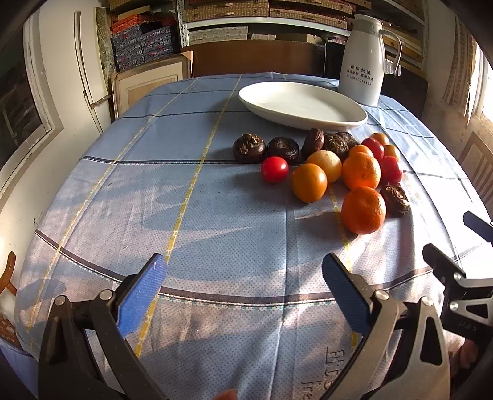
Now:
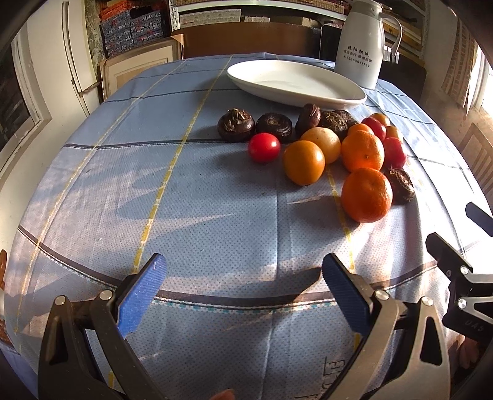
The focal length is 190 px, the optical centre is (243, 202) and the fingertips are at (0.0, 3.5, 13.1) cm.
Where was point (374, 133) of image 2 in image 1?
[372, 153]
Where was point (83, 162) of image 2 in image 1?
[104, 175]
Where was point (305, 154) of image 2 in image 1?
[309, 175]
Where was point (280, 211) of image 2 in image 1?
[289, 225]
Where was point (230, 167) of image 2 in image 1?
[245, 186]
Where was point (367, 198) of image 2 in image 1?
[363, 213]
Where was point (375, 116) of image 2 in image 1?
[375, 136]
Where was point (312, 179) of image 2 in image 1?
[316, 197]
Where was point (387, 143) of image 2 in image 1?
[385, 162]
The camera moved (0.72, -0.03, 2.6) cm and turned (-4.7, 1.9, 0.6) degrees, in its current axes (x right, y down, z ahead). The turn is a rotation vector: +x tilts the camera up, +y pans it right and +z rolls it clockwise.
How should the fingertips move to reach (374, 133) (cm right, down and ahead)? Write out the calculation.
Same point in image 1: (372, 153)
Lens distortion: too large to triangulate
Depth ~ 18.1 cm
Right of the camera ~ 16.1 cm
Down from the camera ~ -8.5 cm
Offset = (right, down, depth) - fingertips = (16.1, -8.5, 18.1) - (0.0, 3.5, 13.1) = (16.1, -12.0, 5.0) cm
Between the fingers? no
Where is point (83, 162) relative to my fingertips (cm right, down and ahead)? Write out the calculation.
Same point in image 1: (104, 175)
Lens distortion: too large to triangulate
Depth ~ 19.3 cm
Right of the camera ~ -22.8 cm
Down from the camera ~ -5.8 cm
Offset = (right, down, depth) - fingertips = (-22.8, -5.8, 19.3) - (0.0, 3.5, 13.1) = (-22.8, -9.3, 6.2) cm
Between the fingers? no
